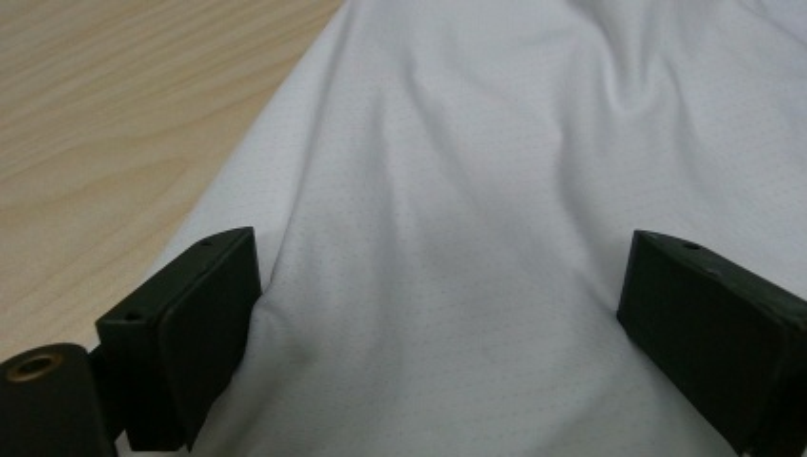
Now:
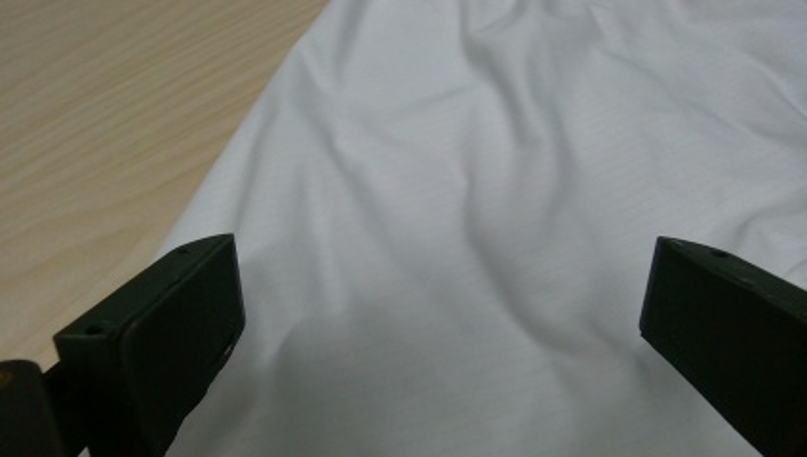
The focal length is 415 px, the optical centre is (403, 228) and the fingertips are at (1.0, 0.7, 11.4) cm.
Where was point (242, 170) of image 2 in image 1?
[309, 100]
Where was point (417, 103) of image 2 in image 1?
[509, 43]
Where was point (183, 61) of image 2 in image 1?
out of view
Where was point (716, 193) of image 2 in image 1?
out of view
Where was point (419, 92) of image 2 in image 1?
[511, 31]
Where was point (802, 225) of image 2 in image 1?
out of view
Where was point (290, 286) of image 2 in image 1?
[361, 229]
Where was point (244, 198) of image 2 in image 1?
[311, 130]
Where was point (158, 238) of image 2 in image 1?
[211, 172]
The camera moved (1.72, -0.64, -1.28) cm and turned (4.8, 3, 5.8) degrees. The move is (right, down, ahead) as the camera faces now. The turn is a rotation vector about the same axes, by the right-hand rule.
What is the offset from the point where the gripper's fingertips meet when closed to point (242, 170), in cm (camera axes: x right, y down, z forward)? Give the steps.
Match in image 1: (309, 100)
Lens distortion: small
With the camera's turn undone = (309, 100) rotated by (-4.8, -3, -5.8) degrees = (277, 147)
Shift in x = 277 − 242 = 35 px
Pixels from centre = 277 − 403 = -126 px
Depth = (focal length × move right − pixels from centre × move ahead) ÷ shift = (415 × 1.72 − (-126) × (-1.28)) ÷ 35 = (713.8 − 161.28) ÷ 35 = 552.52 ÷ 35 = 15.8 cm
Right of the camera = (x − centre x) × depth ÷ focal length = (242 − 403) × 15.8 ÷ 415 = -6.1 cm
Down from the camera = (y − centre y) × depth ÷ focal length = (170 − 228) × 15.8 ÷ 415 = -2.2 cm
Offset = (right, down, depth) − fingertips = (-6.1, -2.2, 15.8) − (1.0, 0.7, 11.4) = (-7.1, -2.9, 4.4) cm
Would closing now pinch that exact spot? no
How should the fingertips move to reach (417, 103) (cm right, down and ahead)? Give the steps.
Match in image 1: (509, 43)
Lens distortion: small
With the camera's turn undone = (509, 43) rotated by (-4.8, -3, -5.8) degrees = (466, 77)
Shift in x = 466 − 417 = 49 px
Pixels from centre = 466 − 403 = 63 px
Depth = (focal length × move right − pixels from centre × move ahead) ÷ shift = (415 × 1.72 − 63 × (-1.28)) ÷ 49 = (713.8 − (-80.64)) ÷ 49 = 794.44 ÷ 49 = 16.2 cm
Right of the camera = (x − centre x) × depth ÷ focal length = (417 − 403) × 16.2 ÷ 415 = 0.5 cm
Down from the camera = (y − centre y) × depth ÷ focal length = (103 − 228) × 16.2 ÷ 415 = -4.9 cm
Offset = (right, down, depth) − fingertips = (0.5, -4.9, 16.2) − (1.0, 0.7, 11.4) = (-0.5, -5.6, 4.8) cm
Would closing now pinch that exact spot? no
